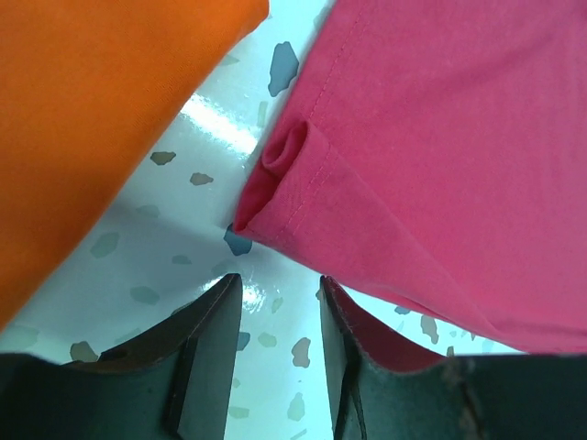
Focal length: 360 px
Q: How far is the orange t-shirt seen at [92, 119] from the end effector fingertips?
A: 89 mm
